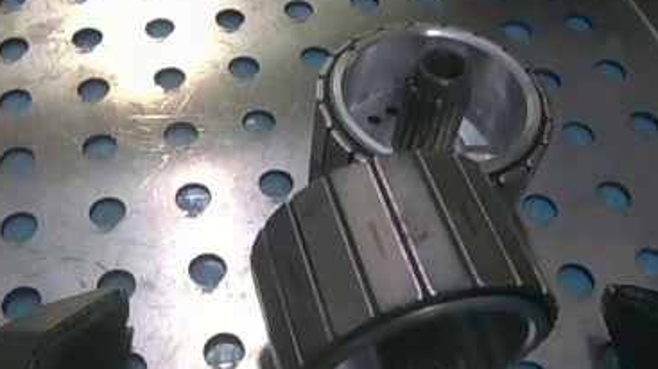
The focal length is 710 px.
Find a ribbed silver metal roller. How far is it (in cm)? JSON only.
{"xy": [404, 294], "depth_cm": 8.5}
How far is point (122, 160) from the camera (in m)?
0.135
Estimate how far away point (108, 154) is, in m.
0.136
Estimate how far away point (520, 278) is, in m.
0.089
